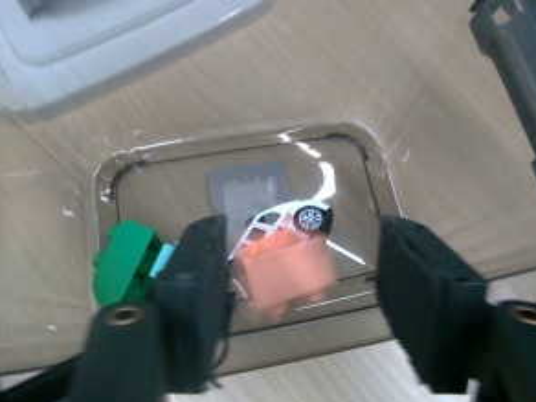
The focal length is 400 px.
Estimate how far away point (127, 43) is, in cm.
28.3
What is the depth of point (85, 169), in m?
0.26
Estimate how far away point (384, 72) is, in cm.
30.0
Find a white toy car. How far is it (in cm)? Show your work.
Position in the image: (303, 215)
Edge pixels: (240, 237), (330, 211)
Size in the image = √((330 − 240)² + (237 − 211)²) = 94 px
Actual size ≈ 5.0 cm
Depth = focal length × actual size ÷ size in the image = 400 × 5.0 ÷ 94 = 21.3 cm
